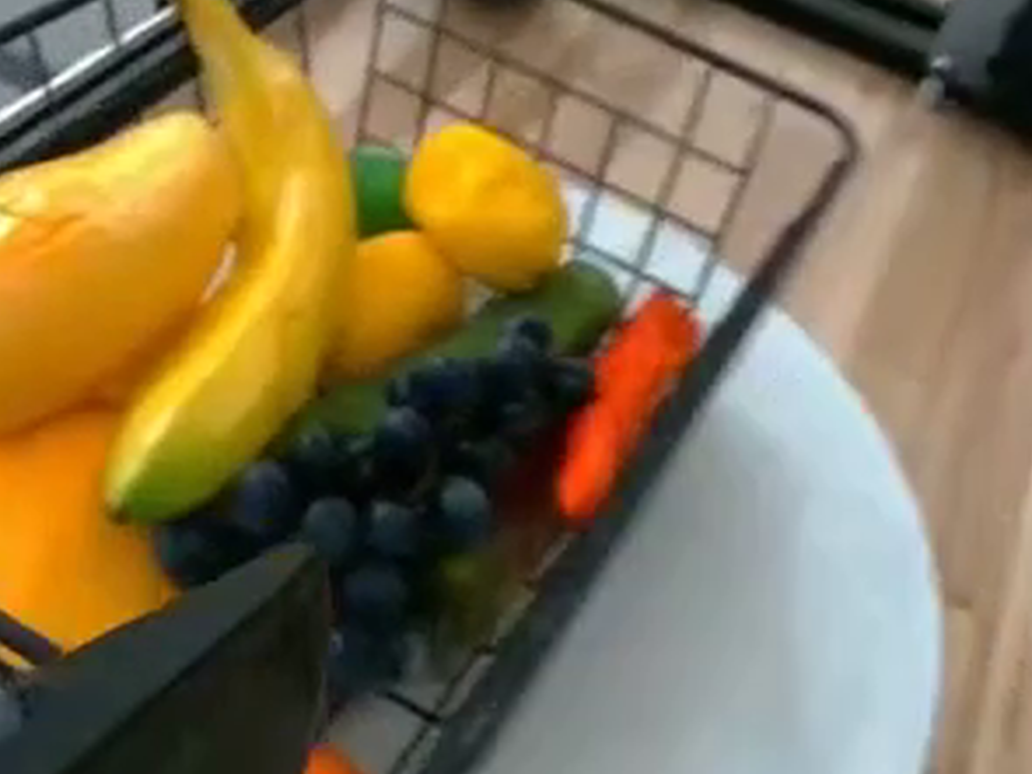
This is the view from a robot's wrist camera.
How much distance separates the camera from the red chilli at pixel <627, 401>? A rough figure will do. That's 14 inches.
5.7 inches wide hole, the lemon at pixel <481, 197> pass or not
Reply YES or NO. YES
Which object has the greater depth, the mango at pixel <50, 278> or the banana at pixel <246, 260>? Looks like the banana.
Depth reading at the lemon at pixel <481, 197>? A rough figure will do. Depth: 15 inches.
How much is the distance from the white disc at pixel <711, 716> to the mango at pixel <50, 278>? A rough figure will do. 9 inches or so.
